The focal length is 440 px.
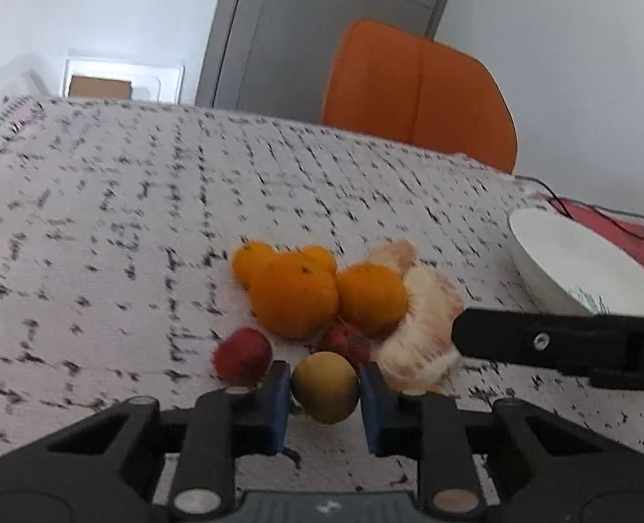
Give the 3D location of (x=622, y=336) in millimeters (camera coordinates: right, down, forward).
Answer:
(93, 23, 112)

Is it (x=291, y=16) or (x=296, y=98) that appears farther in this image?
(x=296, y=98)

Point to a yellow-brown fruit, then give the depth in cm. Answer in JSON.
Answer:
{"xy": [324, 387], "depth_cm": 13.2}

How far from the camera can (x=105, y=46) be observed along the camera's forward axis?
134.0cm

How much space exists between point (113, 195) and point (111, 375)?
14.5 centimetres

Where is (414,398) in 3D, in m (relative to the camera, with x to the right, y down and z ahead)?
(0.022, 0.033, 0.101)

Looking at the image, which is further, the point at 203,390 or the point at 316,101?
the point at 316,101

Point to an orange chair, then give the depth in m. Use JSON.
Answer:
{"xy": [416, 95], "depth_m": 0.826}

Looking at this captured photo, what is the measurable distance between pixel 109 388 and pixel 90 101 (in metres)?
0.379

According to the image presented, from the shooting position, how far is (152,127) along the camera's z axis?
0.384 m

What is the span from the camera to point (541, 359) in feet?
0.430

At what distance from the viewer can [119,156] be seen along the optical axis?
1.036 feet

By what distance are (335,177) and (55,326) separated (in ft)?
0.916

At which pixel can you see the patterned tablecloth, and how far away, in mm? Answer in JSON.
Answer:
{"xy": [64, 203], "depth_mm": 242}

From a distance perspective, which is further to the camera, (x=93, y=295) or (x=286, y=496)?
(x=93, y=295)

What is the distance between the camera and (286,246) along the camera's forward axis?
273mm

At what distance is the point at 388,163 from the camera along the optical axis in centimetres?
46.3

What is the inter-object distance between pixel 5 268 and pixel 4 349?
55mm

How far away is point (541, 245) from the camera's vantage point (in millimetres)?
370

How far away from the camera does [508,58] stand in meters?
1.257

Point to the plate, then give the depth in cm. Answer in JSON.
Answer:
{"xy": [561, 256], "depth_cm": 37.7}
